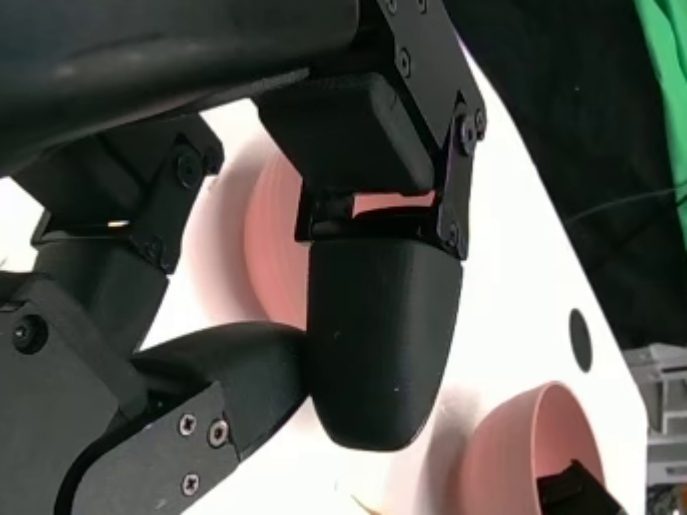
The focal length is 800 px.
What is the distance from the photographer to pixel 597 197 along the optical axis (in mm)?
989

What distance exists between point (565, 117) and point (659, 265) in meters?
0.260

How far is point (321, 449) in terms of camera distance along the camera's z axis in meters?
0.359

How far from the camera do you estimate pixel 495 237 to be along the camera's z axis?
0.595 meters

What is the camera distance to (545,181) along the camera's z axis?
0.992 metres

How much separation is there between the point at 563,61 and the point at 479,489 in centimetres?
62.0

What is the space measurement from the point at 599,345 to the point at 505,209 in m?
0.225

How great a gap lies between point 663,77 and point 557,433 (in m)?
0.547

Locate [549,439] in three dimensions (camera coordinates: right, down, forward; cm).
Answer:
(12.8, 11.3, 48.8)

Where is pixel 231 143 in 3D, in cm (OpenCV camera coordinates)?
(-4.9, -5.1, 35.4)

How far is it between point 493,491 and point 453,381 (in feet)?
0.295

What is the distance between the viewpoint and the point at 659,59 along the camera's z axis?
0.868 meters

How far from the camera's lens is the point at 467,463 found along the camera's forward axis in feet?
1.435

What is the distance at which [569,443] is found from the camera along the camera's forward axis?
493 mm

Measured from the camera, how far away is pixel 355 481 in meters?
0.377

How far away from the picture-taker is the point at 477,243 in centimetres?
56.5

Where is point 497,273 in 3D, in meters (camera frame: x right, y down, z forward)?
(0.114, 0.012, 0.586)
